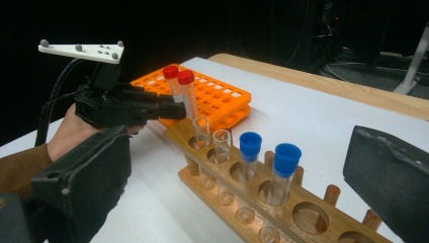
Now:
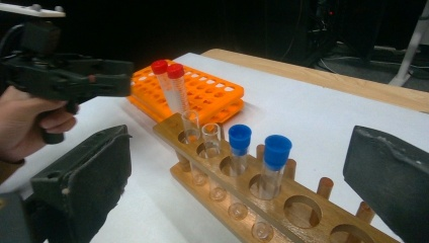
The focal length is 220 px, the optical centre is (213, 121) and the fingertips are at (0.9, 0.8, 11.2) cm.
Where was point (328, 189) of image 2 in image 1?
[335, 197]
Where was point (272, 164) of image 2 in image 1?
[281, 171]
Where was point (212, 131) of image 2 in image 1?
[222, 136]
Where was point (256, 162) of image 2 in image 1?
[265, 168]
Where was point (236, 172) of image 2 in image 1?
[244, 178]
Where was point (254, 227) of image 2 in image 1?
[261, 231]
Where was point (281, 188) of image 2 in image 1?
[290, 195]
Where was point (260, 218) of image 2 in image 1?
[268, 223]
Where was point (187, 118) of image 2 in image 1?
[198, 124]
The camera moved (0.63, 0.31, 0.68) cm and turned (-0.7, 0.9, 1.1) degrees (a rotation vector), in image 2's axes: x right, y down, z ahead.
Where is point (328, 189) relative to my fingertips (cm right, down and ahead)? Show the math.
In image 1: (335, 197)
Lens distortion: small
Corrected for the turn = (335, 197) rotated by (0.7, -0.9, -1.1) degrees = (331, 191)
Disparity in x = 331 - 328 = 3 px, too small to triangulate
Depth ≈ 16.5 cm
Right of the camera = (x - centre x) · depth / focal length = (328 - 213) · 16.5 / 220 = 8.6 cm
Down from the camera = (y - centre y) · depth / focal length = (189 - 121) · 16.5 / 220 = 5.1 cm
Offset = (right, down, depth) - fingertips = (8.6, 5.1, 16.5) - (0.9, 0.8, 11.2) = (7.7, 4.3, 5.3) cm
Between the fingers? no
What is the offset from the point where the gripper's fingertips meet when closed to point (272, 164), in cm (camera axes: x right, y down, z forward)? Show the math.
In image 1: (281, 171)
Lens distortion: small
Corrected for the turn = (281, 171) rotated by (0.7, -0.9, -1.1) degrees = (278, 167)
Disparity in x = 278 - 272 = 6 px, too small to triangulate
Depth ≈ 13.7 cm
Right of the camera = (x - centre x) · depth / focal length = (272 - 213) · 13.7 / 220 = 3.7 cm
Down from the camera = (y - centre y) · depth / focal length = (164 - 121) · 13.7 / 220 = 2.7 cm
Offset = (right, down, depth) - fingertips = (3.7, 2.7, 13.7) - (0.9, 0.8, 11.2) = (2.8, 1.9, 2.5) cm
Between the fingers? no
